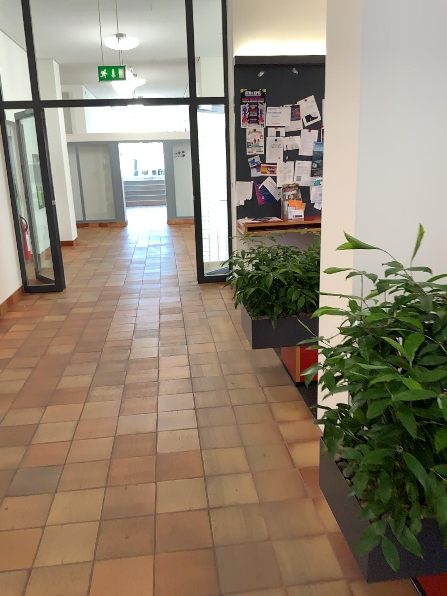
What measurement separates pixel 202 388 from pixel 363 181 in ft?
6.48

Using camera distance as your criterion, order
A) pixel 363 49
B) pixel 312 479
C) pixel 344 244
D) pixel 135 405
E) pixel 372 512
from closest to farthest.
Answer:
pixel 372 512 < pixel 344 244 < pixel 363 49 < pixel 312 479 < pixel 135 405

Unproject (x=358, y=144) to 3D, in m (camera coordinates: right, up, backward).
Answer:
(0.61, 0.66, -2.24)

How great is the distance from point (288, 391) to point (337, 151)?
1753 mm

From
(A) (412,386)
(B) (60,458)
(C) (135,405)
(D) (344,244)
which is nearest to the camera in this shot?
(A) (412,386)

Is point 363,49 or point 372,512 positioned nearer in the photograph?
point 372,512

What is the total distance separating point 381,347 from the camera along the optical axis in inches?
63.0

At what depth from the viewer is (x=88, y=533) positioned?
223 centimetres

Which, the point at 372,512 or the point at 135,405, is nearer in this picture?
the point at 372,512

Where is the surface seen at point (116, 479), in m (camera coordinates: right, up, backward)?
(-0.55, -0.98, -2.59)

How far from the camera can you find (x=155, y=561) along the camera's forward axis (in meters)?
2.06

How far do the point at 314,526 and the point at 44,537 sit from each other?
1.20 metres

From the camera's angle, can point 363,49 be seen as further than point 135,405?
No

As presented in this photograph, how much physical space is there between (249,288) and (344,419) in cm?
183

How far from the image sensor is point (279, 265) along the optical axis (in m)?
3.33

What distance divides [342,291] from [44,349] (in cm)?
333

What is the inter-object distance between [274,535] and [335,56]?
7.15 feet

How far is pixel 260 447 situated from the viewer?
2.86 meters

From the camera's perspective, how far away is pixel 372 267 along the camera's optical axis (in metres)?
2.05

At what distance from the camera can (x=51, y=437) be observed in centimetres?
302

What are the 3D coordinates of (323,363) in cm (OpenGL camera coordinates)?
(37, -26, -182)

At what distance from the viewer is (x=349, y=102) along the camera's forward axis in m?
2.31

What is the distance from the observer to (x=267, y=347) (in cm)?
351
